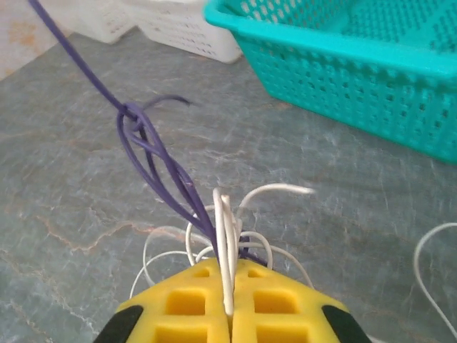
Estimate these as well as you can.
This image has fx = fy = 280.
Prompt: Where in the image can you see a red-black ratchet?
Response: Not in this picture

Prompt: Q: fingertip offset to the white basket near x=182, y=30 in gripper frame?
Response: Left 0.062 m, up 0.077 m and forward 0.320 m

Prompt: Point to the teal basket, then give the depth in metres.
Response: x=336, y=53, 0.160 m

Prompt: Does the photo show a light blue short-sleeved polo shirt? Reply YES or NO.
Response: NO

